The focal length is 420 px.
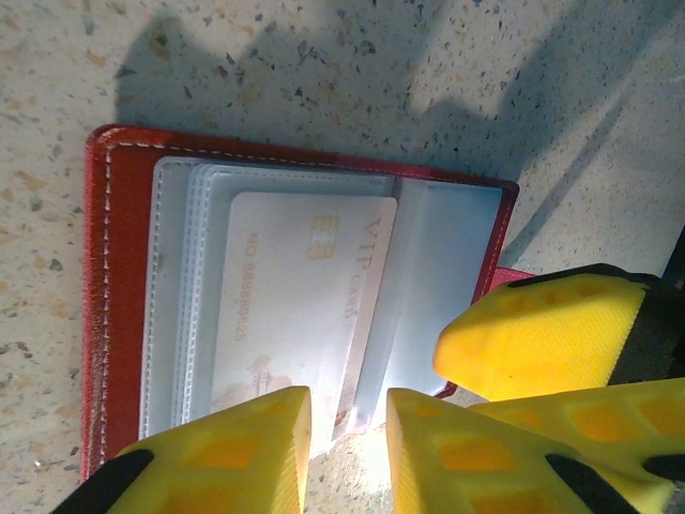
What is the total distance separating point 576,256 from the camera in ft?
0.909

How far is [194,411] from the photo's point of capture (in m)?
0.098

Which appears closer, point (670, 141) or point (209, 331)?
point (209, 331)

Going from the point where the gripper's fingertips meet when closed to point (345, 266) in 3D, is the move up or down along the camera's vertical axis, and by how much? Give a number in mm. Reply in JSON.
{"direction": "up", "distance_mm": 32}

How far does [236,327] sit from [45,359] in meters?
0.038

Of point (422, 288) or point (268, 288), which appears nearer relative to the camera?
point (268, 288)

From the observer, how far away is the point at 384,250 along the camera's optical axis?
0.127 m

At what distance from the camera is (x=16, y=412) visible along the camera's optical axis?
0.084 meters

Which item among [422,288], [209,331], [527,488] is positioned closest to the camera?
[527,488]

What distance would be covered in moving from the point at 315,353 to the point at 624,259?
0.357 metres

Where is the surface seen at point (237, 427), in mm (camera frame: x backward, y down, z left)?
(-71, 29, 18)

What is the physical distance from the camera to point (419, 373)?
6.77 inches

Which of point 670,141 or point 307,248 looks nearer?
point 307,248

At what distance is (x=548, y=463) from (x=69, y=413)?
9.6cm

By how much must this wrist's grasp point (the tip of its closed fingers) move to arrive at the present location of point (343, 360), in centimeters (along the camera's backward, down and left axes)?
(-3.5, -0.2, 0.1)

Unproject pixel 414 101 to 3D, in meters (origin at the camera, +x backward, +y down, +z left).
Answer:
(-0.128, -0.048, -0.022)

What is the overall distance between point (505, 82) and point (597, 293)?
0.084m

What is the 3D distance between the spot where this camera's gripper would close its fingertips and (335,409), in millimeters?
46

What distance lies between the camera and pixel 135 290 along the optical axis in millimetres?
83

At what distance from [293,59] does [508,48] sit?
0.094m

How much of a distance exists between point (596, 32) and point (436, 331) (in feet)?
0.511

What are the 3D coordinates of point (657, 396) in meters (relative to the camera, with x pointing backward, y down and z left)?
(-0.085, 0.029, -0.065)

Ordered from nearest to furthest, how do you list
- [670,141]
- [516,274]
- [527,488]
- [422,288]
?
[527,488], [422,288], [516,274], [670,141]

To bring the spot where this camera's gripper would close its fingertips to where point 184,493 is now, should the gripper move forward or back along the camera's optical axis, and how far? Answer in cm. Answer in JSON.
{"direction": "back", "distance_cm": 3.6}

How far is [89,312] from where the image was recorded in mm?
80

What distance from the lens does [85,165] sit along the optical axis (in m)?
0.077

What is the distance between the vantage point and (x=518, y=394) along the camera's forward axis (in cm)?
13.2
